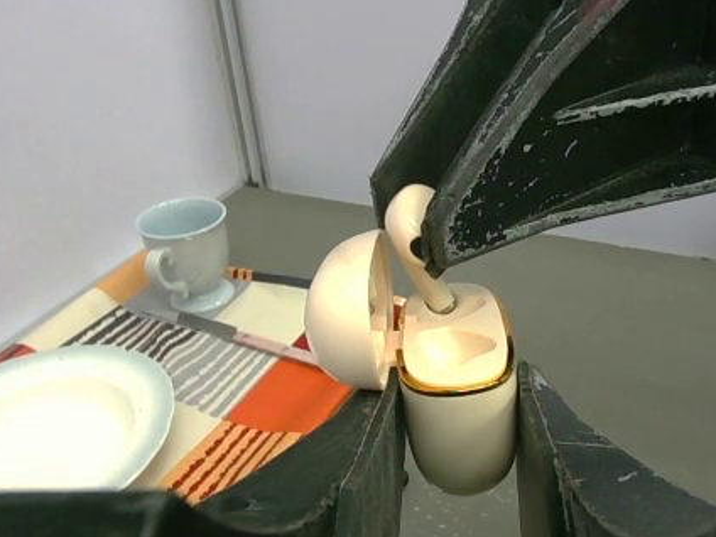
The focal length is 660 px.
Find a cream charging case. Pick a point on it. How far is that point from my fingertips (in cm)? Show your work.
Where the fingertips would meet: pixel (460, 381), depth ≈ 14.9 cm
Cream charging case: pixel (453, 358), depth ≈ 12.3 cm
Forward = object depth − fingertip depth = 12.3 − 14.9 = -2.6 cm
Right of the fingertips ≈ -0.1 cm
Down from the fingertips ≈ -0.8 cm
Total distance = √(forward² + right² + down²) = √((-2.6)² + (-0.1)² + (-0.8)²) = 2.7 cm
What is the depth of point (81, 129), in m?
0.707
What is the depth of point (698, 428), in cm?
53.7
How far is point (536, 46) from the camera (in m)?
0.127
